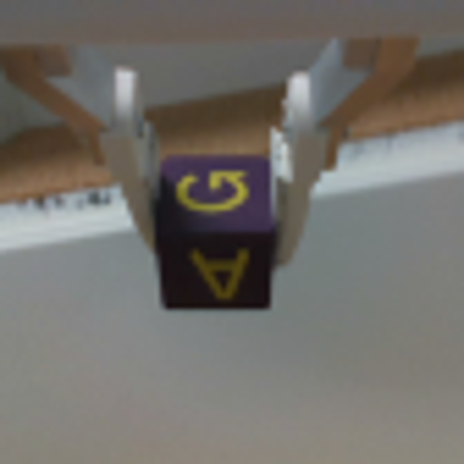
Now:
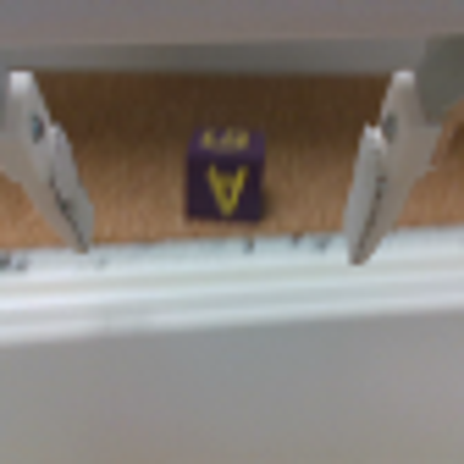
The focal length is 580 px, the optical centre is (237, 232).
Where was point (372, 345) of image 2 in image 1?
[362, 228]
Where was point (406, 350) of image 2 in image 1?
[392, 230]
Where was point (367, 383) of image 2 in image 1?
[364, 262]
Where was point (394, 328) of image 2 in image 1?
[379, 213]
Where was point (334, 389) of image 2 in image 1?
[336, 269]
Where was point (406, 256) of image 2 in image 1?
[389, 162]
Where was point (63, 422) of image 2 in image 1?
[131, 308]
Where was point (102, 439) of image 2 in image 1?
[161, 322]
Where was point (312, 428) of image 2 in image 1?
[326, 307]
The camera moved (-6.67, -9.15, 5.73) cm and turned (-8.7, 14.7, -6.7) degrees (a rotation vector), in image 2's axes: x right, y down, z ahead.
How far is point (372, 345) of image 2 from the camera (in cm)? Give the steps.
In image 1: (362, 228)
Lens distortion: small
Corrected for the turn = (362, 228) rotated by (8.7, -14.7, 6.7) degrees = (217, 146)
Disparity in y = 146 - 345 = -199 px
Pixels from centre = 146 - 232 = -86 px
Depth = (focal length × move down - pixels from centre × move ahead) / disparity = (580 × (-9.15) - (-86) × 5.73) / (-199) = (-5307 - (-492.78)) / (-199) = -4814.22 / (-199) = 24.2 cm
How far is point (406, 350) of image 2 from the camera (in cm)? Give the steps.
In image 1: (392, 230)
Lens distortion: small
Corrected for the turn = (392, 230) rotated by (8.7, -14.7, 6.7) degrees = (245, 152)
Disparity in y = 152 - 350 = -198 px
Pixels from centre = 152 - 232 = -80 px
Depth = (focal length × move down - pixels from centre × move ahead) / disparity = (580 × (-9.15) - (-80) × 5.73) / (-198) = (-5307 - (-458.4)) / (-198) = -4848.6 / (-198) = 24.5 cm
